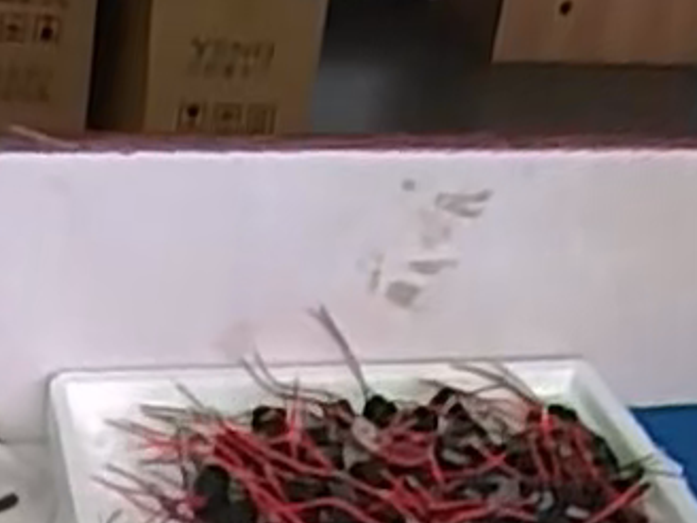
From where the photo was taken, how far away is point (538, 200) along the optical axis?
62.5 centimetres

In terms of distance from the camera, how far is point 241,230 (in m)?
0.59

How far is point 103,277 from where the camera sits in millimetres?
583

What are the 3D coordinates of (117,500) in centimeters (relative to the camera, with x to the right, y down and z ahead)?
(-8.4, 8.8, 54.4)

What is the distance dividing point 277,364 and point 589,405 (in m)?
0.15

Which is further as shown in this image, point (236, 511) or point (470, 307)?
point (470, 307)

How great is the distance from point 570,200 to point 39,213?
0.22 metres

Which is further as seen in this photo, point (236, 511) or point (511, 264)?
point (511, 264)

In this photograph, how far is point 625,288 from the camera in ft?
2.20

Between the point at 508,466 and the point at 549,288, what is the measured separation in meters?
0.10

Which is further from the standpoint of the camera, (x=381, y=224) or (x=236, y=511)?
(x=381, y=224)

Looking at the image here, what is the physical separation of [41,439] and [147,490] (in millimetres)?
77

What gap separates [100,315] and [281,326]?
75 millimetres

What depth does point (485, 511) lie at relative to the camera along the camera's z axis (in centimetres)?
55.8

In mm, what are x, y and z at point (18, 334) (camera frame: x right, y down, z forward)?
(-130, 29, 584)

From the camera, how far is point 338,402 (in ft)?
1.99

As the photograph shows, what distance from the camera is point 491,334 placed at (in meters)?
0.65

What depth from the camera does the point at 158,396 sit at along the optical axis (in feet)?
1.94

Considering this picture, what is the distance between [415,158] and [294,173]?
5.0 centimetres

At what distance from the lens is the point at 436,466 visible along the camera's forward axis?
1.865 ft

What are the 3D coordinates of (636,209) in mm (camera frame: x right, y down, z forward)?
(121, -22, 647)
